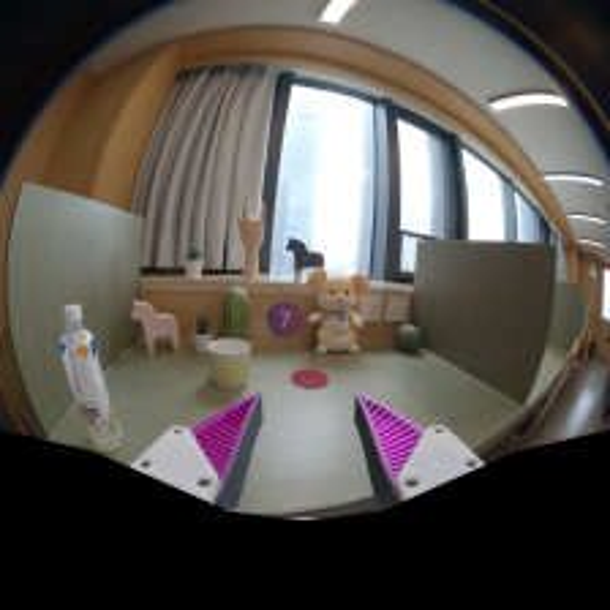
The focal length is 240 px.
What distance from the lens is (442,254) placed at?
70.1 cm

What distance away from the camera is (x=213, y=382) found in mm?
481

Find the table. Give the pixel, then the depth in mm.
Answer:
(151, 407), 348 mm

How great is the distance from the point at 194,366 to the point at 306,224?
1.055 metres

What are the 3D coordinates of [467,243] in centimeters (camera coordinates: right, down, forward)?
(49.3, -18.5, 58.9)

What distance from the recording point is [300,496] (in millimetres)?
223

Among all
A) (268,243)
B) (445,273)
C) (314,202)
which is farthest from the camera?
(314,202)

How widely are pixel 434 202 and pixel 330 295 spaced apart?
4.756ft

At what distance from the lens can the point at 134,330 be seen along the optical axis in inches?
24.18

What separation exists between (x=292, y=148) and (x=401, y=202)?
80.4cm

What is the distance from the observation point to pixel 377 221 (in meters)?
1.454

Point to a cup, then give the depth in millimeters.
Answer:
(230,363), 453 millimeters

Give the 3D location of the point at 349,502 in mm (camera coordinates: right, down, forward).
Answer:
(55, 248, 214)

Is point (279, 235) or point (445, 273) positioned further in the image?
point (279, 235)

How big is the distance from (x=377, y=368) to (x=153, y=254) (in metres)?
0.958

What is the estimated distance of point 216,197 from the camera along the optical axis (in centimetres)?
91.2

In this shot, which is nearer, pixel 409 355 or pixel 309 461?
pixel 309 461

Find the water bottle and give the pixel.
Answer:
(88,377)

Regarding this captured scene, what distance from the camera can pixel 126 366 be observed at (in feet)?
1.535

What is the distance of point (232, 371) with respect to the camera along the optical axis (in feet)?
1.509
